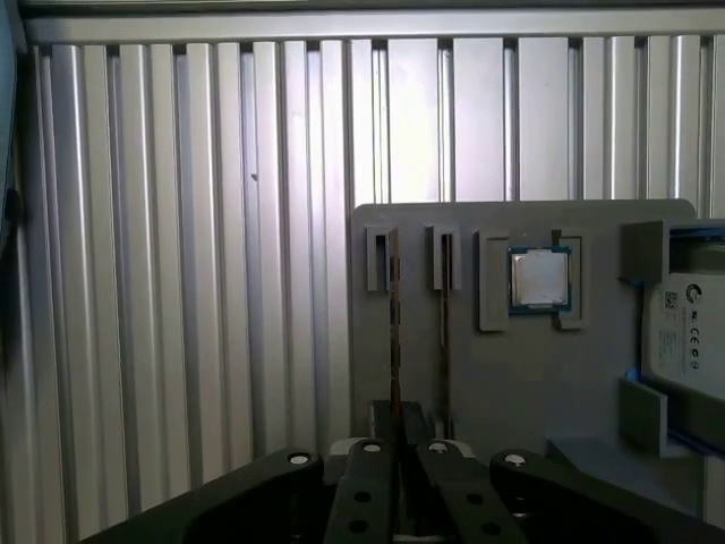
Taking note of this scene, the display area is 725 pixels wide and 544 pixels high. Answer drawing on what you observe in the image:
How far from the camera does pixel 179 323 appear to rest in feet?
0.887

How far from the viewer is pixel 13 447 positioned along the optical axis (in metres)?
0.273

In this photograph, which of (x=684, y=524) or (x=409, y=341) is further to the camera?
(x=409, y=341)

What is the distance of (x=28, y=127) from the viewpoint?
0.867 ft

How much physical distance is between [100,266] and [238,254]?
0.276ft

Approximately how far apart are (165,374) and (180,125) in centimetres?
15.1

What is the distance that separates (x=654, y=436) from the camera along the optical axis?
237 mm

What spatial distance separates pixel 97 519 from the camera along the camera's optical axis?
0.905ft

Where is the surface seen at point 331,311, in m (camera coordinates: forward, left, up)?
(0.271, 0.019, -0.021)

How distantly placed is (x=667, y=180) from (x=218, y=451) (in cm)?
32.1

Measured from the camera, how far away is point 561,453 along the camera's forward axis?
254mm

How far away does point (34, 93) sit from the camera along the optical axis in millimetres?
264

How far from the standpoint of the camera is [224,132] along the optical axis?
266 millimetres

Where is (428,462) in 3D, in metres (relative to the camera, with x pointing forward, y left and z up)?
(0.105, -0.016, -0.044)

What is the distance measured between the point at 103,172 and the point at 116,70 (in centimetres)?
6.2

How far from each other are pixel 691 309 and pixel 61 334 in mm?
353

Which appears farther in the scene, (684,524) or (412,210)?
(412,210)

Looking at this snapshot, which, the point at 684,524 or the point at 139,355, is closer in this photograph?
the point at 684,524

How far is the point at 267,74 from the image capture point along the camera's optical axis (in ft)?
0.868

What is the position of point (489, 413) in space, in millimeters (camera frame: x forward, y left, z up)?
(268, -76, -82)

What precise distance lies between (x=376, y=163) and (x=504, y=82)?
3.59 inches
